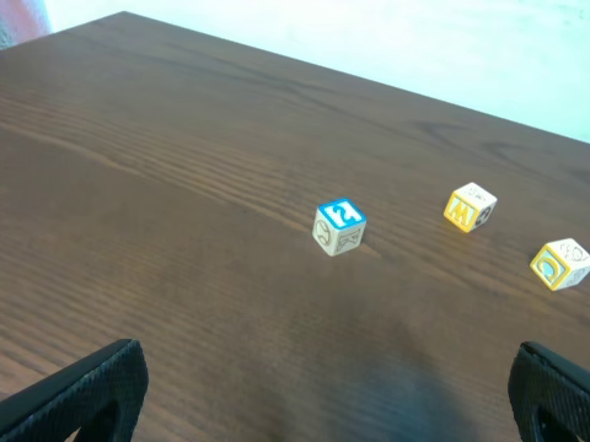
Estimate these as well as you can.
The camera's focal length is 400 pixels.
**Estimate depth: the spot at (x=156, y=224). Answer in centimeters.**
32.3 cm.

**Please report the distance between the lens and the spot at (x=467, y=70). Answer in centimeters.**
55.7 cm.

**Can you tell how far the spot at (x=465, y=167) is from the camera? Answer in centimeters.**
43.8 cm.

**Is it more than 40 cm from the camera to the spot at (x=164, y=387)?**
No.

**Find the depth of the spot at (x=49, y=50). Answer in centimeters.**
52.7 cm.

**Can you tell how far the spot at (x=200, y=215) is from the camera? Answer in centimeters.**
33.5 cm.

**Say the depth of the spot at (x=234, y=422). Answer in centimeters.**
21.9 cm.

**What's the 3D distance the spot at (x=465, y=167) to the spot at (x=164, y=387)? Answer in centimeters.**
37.2 cm.

